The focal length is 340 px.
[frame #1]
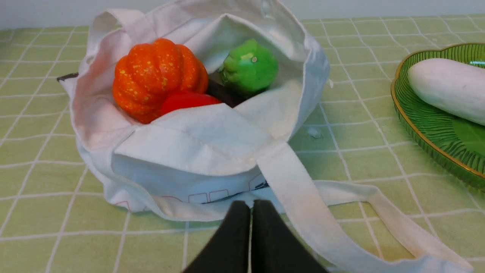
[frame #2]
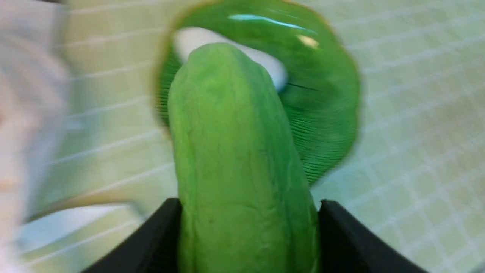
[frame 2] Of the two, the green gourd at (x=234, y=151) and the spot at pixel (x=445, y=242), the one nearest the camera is the green gourd at (x=234, y=151).
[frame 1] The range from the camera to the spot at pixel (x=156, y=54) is 28.6 centimetres.
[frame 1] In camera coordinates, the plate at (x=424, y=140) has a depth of 29.0 centimetres.
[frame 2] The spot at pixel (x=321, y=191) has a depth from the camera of 40.2 centimetres.
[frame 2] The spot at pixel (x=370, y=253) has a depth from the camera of 8.2 centimetres.
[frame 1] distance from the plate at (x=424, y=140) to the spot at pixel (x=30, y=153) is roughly 36.5 centimetres
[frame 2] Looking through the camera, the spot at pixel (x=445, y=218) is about 45.4 centimetres away.
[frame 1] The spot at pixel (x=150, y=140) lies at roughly 23.3 centimetres from the camera.
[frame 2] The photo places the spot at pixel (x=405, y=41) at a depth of 53.3 centimetres.
